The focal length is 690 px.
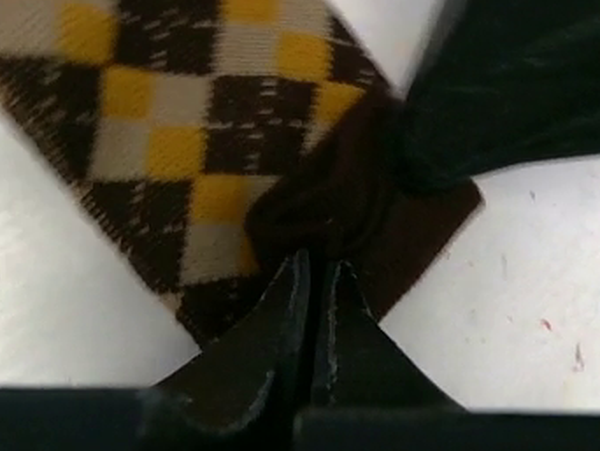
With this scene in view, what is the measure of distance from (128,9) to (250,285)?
6.9 centimetres

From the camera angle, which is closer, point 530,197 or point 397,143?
point 397,143

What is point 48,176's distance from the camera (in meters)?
0.15

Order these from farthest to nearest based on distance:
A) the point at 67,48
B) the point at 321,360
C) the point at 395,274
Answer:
the point at 395,274
the point at 67,48
the point at 321,360

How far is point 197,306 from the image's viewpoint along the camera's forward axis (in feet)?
0.52

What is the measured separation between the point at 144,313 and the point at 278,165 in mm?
46

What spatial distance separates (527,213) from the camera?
0.19 meters

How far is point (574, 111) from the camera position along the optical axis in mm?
139

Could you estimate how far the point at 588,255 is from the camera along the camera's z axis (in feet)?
0.65

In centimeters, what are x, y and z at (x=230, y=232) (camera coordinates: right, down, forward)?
(-1.6, 0.1, 16.1)

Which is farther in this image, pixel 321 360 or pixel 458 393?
pixel 458 393

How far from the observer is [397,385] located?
0.08 metres

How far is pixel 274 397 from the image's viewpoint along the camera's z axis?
7.8cm

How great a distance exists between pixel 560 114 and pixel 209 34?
8.3cm

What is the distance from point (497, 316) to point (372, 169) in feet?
0.18

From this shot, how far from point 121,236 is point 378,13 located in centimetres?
8.9

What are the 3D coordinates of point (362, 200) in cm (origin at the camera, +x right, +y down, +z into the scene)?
(1.5, -0.6, 16.8)

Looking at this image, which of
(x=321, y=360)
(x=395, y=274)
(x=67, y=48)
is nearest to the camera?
(x=321, y=360)

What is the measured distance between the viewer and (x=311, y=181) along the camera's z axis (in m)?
0.17

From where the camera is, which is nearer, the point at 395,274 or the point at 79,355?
the point at 79,355

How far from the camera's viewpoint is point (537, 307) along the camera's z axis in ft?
0.63

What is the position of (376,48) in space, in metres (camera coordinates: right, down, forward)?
(0.020, -0.047, 0.181)

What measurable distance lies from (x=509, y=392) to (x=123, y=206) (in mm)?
113
